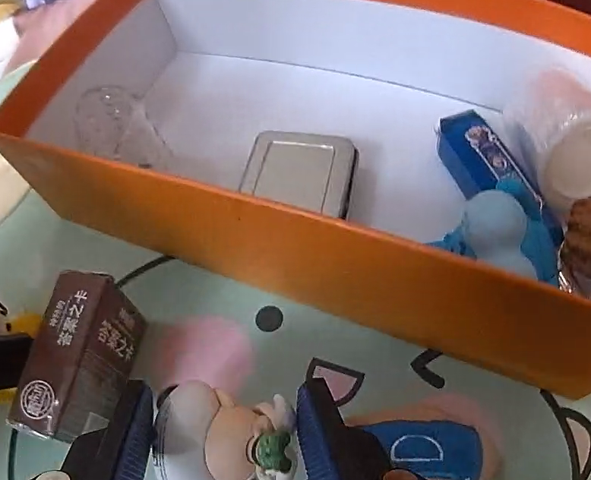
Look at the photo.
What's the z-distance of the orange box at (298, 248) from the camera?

5.0 inches.

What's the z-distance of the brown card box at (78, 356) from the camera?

4.9 inches.

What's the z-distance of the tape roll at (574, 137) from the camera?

5.5 inches.

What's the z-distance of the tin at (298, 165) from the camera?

6.9 inches.

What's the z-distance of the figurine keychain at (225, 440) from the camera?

4.4 inches.

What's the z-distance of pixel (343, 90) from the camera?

8.7 inches.

